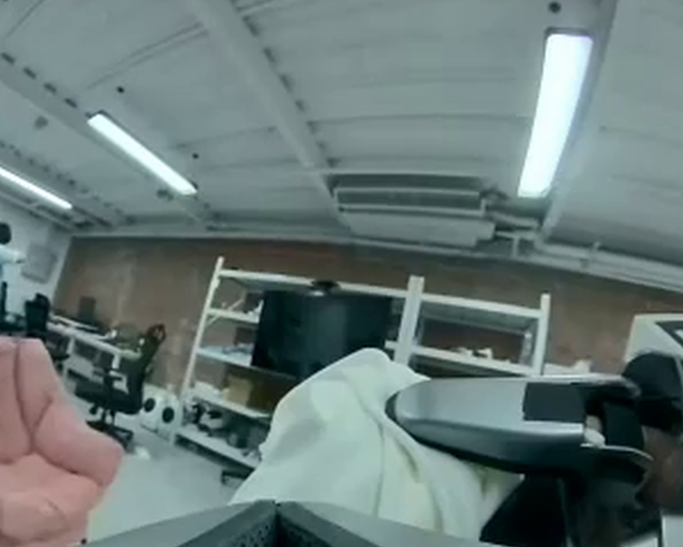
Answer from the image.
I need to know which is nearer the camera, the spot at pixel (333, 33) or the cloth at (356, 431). the cloth at (356, 431)
